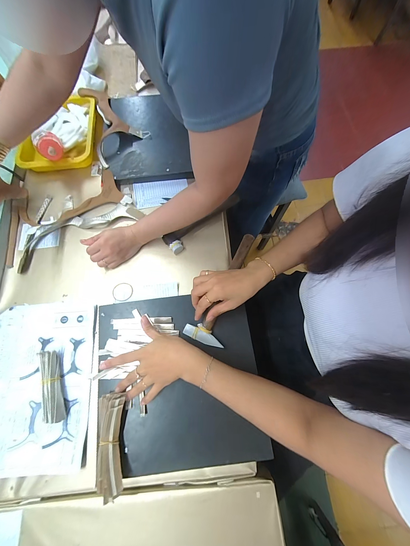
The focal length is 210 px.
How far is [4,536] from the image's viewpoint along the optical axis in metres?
0.343

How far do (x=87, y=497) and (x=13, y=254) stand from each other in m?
0.523

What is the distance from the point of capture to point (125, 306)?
44.1 cm

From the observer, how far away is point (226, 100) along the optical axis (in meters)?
0.211

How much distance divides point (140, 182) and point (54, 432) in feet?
1.884

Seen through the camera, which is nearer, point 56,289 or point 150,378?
point 150,378

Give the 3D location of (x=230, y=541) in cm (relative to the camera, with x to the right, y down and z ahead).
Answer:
(4.1, 44.0, 34.4)

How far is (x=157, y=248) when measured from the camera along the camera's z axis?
49.8cm

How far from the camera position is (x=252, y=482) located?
0.363 meters

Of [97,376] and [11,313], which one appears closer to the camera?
[97,376]

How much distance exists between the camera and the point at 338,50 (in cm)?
179.3

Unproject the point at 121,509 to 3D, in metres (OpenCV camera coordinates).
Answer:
(-0.143, 0.404, 0.359)

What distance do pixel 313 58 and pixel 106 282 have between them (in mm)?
549

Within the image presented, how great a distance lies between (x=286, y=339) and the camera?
454mm

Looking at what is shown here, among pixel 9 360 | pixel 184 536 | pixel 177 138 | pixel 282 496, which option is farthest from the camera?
pixel 282 496

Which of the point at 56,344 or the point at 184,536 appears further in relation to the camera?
the point at 56,344

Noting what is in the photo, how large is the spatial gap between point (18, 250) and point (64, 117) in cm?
40.7

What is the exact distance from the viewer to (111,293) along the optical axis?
470 mm

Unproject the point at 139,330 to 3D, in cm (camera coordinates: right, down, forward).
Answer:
(-13.1, 11.7, 42.3)

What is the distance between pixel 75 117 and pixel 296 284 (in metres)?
0.762

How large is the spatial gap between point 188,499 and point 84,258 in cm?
51.6

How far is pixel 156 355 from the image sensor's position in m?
0.355

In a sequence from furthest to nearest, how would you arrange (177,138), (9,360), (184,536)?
(177,138) > (9,360) > (184,536)
